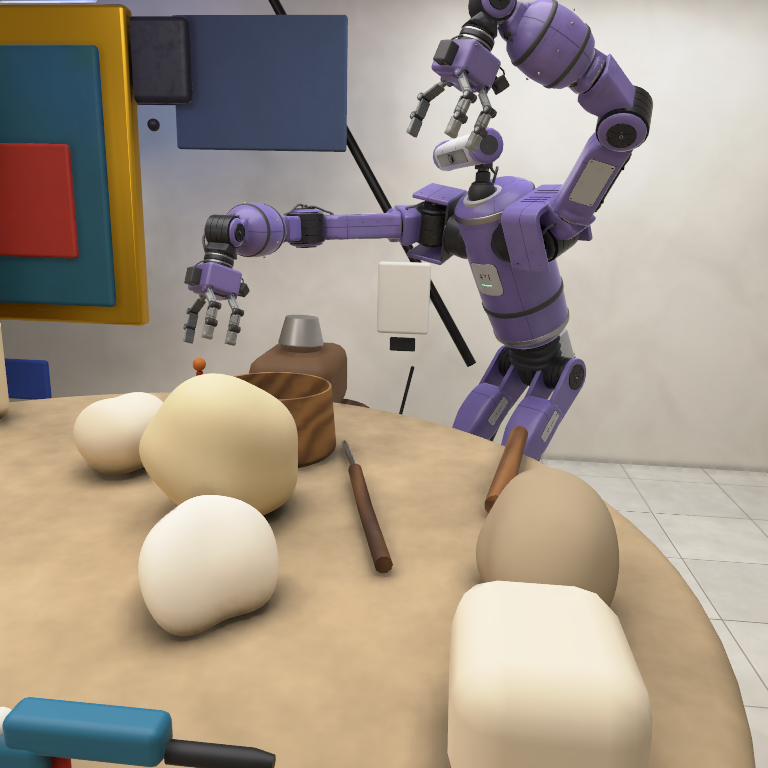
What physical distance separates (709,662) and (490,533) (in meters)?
0.263

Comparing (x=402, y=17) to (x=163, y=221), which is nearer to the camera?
(x=402, y=17)

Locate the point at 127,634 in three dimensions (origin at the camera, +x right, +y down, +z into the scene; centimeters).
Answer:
(-27.8, 27.1, 73.7)

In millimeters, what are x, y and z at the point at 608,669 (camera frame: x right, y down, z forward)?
(165, 210, 500)

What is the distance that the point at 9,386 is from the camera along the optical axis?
2.981 metres

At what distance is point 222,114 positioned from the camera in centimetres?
274.1

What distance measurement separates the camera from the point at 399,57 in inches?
123.85

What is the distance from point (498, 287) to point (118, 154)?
1.792 metres

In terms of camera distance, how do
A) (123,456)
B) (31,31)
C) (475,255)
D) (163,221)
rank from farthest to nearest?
(163,221) → (31,31) → (475,255) → (123,456)

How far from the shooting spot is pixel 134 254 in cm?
283.2

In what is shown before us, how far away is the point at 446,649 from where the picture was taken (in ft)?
2.381

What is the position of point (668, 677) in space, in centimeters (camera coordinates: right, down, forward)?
(28.8, 29.7, 69.0)

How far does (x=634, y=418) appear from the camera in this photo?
3428 mm

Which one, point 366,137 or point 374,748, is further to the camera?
point 366,137

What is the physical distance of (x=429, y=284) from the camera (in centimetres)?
282.3

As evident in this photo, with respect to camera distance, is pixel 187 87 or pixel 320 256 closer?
pixel 187 87

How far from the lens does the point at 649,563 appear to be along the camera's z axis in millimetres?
920

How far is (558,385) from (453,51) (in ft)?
3.289

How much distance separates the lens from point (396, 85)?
3176 mm

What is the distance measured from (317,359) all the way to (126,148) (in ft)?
4.712

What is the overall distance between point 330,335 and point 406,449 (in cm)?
220.6

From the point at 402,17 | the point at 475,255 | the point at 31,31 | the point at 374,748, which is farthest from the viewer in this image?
the point at 402,17

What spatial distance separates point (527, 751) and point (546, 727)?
22 millimetres
